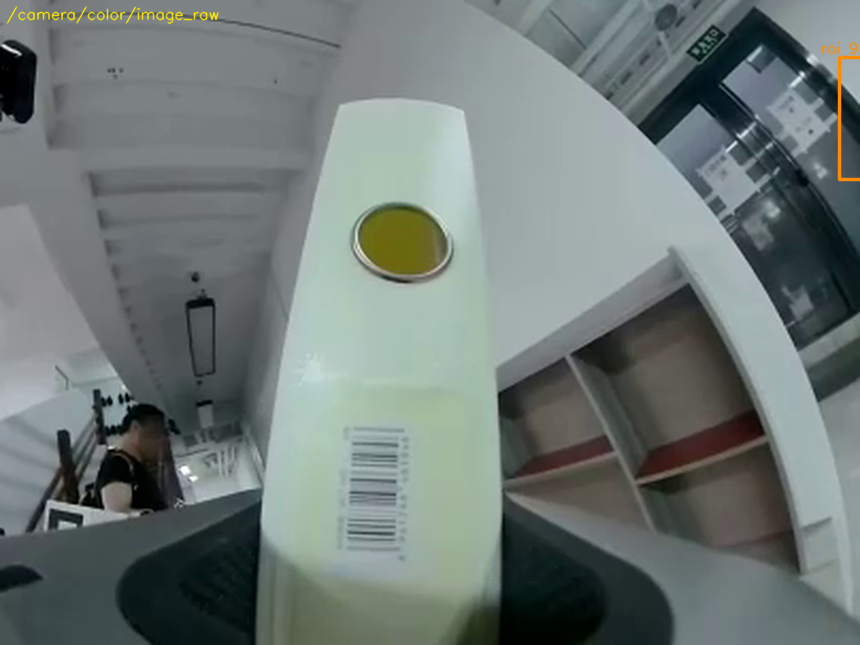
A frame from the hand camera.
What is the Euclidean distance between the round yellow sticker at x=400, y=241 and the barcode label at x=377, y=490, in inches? 2.9
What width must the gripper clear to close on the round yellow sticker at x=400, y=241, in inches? 1.2
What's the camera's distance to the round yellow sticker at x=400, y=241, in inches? 3.9
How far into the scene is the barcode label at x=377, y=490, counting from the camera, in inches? 2.9
